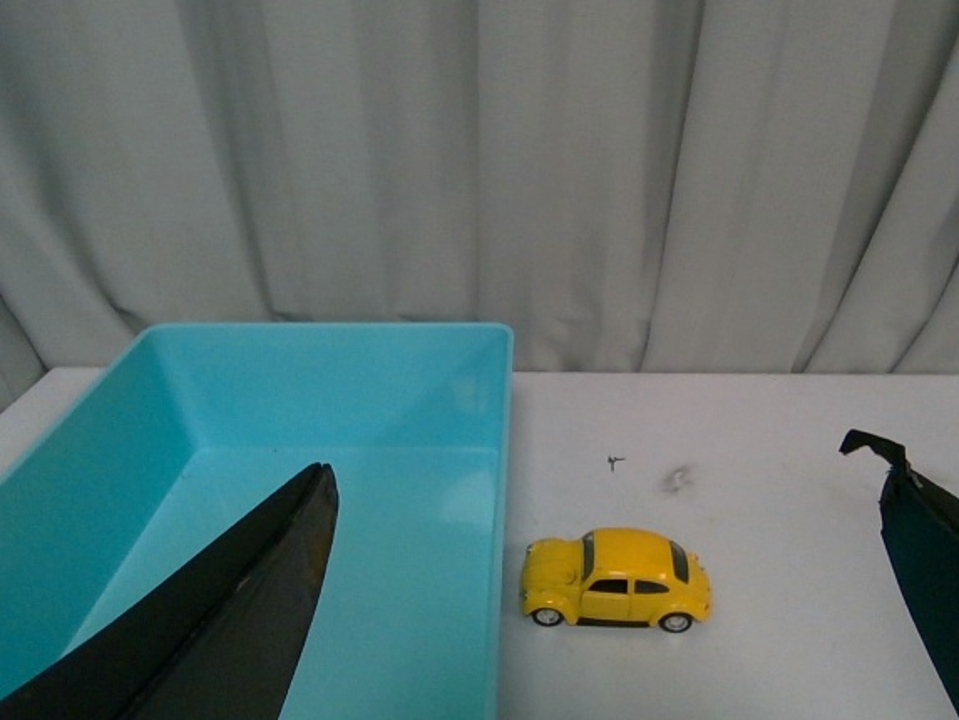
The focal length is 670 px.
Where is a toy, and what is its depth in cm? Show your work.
Pixel: (620, 576)
Edges: (522, 573), (707, 583)
Size in the image = √((707 − 522)² + (583 − 573)²) = 185 px
True size ≈ 10.2 cm
Distance from the camera = focal length × true size ÷ size in the image = 670 × 10.2 ÷ 185 = 36.9 cm
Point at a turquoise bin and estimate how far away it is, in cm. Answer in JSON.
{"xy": [203, 419], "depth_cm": 47.4}
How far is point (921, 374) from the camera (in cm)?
58.6
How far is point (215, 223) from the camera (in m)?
0.466
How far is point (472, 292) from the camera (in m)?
0.517
